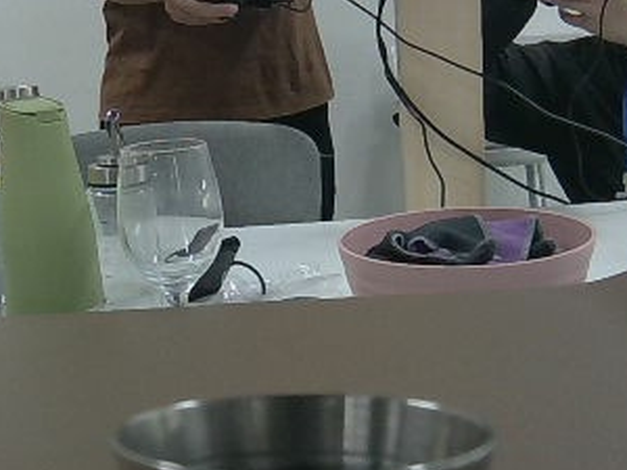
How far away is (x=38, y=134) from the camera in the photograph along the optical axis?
0.646 metres

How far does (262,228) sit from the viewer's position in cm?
128.3

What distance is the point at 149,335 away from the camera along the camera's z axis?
1.849 ft

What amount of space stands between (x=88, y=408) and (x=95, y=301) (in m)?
0.233

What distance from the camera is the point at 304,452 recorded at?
0.234m

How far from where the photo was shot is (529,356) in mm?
497

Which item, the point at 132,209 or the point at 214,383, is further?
the point at 132,209

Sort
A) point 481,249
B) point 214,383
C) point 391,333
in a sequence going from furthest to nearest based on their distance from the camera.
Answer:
1. point 481,249
2. point 391,333
3. point 214,383

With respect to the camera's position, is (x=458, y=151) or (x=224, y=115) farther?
(x=224, y=115)

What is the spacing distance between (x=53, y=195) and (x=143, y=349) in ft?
0.557

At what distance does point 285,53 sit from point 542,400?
1.204 m

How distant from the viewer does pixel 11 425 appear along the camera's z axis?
447 mm

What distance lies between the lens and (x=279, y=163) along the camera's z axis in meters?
1.328

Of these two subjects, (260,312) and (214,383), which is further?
(260,312)

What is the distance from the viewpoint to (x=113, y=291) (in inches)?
30.57

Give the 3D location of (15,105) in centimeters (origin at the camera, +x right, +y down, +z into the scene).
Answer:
(-20.6, -9.0, 66.1)

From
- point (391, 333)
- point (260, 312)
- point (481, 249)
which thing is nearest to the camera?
point (391, 333)

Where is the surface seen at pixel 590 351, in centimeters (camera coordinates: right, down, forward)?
(13.8, 5.9, 49.9)

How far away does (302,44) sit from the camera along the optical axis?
160.5cm

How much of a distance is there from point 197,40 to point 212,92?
8.5 centimetres

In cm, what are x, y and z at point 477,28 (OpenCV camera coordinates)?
(19.0, -24.2, 117.0)

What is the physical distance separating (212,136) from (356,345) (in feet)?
2.798

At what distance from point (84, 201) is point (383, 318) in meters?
0.244
